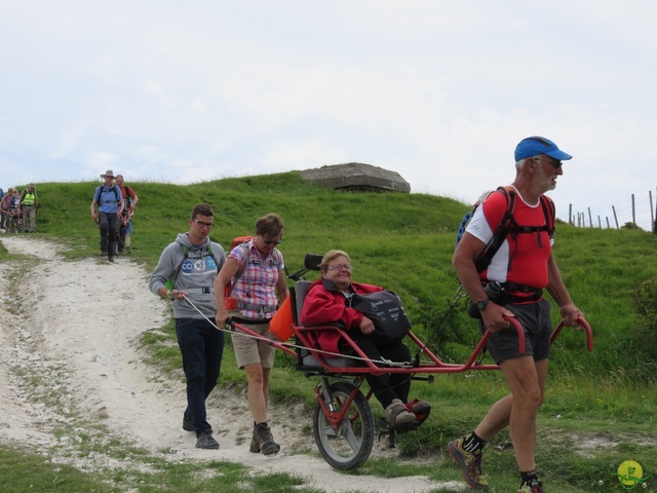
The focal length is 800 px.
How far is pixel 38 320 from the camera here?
14133mm

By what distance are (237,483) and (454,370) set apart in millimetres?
1936

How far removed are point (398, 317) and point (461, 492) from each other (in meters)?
1.61

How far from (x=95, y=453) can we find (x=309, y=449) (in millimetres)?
2078

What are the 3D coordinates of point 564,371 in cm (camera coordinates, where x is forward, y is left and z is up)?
(1441, -426, -226)

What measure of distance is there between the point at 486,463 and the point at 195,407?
305cm

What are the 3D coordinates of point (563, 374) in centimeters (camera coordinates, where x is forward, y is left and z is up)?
(1401, -413, -225)

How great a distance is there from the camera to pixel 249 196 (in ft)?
109

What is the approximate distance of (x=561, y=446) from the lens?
6473mm

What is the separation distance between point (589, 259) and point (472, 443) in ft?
58.2

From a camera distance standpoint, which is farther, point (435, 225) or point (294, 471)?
point (435, 225)

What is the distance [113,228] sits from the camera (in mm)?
18984

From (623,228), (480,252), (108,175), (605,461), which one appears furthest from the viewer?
(623,228)

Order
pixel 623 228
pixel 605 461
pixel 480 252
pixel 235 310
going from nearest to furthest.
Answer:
pixel 480 252
pixel 605 461
pixel 235 310
pixel 623 228

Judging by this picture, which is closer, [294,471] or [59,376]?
[294,471]

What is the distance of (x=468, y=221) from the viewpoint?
17.2 feet

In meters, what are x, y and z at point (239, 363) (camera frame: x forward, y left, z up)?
(7.65, 0.85, -1.12)

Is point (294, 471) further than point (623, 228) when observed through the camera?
No

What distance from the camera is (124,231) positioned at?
20.8 m

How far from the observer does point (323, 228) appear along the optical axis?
28797mm

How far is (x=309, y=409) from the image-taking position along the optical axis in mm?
8945

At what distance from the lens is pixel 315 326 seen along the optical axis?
655 centimetres

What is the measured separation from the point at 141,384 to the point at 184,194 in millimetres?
21974
